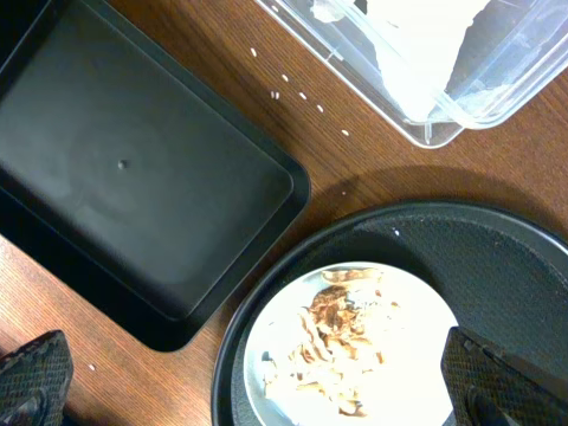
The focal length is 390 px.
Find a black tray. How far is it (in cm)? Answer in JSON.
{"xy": [68, 131], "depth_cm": 32.3}
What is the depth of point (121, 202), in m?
0.330
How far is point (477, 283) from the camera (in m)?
0.334
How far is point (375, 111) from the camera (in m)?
0.318
